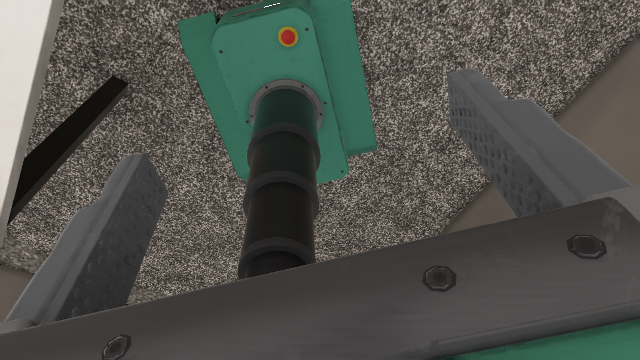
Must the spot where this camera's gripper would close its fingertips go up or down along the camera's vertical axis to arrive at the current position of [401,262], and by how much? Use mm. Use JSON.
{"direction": "down", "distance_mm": 29}

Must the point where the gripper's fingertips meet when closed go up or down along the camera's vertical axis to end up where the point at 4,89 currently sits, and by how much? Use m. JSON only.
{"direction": "up", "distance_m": 0.099}

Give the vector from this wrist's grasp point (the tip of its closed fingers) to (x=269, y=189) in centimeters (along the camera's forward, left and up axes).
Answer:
(56.4, 8.0, -3.3)

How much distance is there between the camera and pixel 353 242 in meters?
1.699

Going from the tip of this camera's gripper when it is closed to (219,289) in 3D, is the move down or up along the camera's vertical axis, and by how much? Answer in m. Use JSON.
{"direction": "down", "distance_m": 0.034}

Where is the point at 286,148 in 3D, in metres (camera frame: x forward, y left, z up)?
(0.811, 0.066, 0.062)

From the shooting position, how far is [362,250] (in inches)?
68.00

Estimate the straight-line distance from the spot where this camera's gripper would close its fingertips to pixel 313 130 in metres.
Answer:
0.785

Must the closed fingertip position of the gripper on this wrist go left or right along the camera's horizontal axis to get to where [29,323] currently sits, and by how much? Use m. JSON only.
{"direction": "left", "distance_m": 0.055}

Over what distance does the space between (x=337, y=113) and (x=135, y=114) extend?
2.182 feet

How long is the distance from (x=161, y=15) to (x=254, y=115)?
0.421 m

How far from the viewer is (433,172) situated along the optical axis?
151.9 centimetres

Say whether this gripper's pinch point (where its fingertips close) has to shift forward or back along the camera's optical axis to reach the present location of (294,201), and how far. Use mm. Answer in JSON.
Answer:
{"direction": "forward", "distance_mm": 542}

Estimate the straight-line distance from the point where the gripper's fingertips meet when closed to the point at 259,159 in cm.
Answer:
66.1

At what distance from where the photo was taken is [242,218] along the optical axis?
1.602 meters

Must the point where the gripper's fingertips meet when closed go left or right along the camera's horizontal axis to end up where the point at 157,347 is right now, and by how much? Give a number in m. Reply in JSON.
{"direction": "left", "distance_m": 0.017}

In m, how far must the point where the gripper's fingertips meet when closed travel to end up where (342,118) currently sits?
1.099

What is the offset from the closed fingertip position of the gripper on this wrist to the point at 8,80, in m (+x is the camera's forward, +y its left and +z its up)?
(0.363, 0.383, 0.109)

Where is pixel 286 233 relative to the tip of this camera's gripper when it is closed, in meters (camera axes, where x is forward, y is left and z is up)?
(0.469, 0.043, -0.097)

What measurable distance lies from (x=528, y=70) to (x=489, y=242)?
1.451 m
